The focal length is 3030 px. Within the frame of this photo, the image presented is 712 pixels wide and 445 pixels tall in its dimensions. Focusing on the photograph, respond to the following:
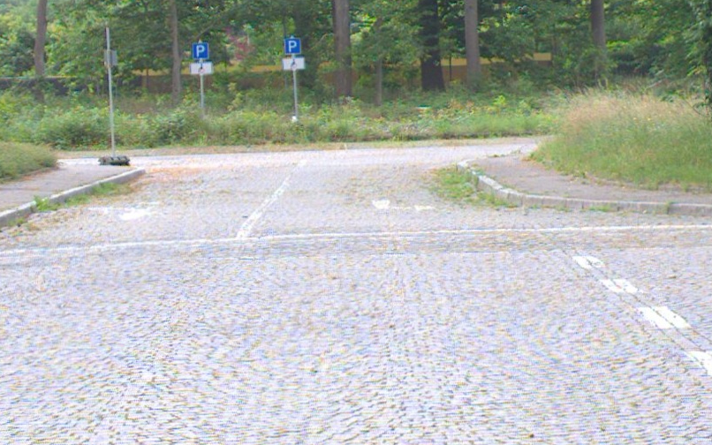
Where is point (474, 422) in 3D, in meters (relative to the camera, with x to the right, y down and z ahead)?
(0.51, 0.86, 13.13)

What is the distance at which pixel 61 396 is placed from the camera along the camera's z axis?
48.3 feet

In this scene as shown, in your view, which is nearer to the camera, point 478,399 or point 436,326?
point 478,399

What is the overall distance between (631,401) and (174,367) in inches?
122

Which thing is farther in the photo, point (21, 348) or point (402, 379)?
point (21, 348)

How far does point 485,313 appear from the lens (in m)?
19.0

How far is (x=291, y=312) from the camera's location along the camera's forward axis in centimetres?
1969

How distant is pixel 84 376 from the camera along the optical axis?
51.1 ft

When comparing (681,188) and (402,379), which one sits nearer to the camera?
(402,379)

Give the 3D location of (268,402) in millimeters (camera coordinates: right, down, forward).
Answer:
(-406, 826, 14065)

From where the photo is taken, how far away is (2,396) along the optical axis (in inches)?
586

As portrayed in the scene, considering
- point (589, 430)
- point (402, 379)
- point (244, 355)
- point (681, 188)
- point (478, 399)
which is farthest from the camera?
point (681, 188)

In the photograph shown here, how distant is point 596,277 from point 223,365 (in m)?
6.98

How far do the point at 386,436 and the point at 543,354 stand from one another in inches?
141

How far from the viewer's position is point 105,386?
1503 centimetres

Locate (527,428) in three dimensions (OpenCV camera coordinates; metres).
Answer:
(0.72, 0.86, 12.78)

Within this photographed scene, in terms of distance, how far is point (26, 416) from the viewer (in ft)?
45.9

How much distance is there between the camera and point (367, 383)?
14850 millimetres

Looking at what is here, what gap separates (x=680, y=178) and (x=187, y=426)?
25.0 m

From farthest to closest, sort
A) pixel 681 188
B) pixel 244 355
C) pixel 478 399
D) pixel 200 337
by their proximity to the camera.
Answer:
pixel 681 188, pixel 200 337, pixel 244 355, pixel 478 399

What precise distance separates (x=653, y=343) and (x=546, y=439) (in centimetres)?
435

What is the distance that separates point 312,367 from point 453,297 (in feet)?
16.0

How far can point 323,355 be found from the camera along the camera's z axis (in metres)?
16.4
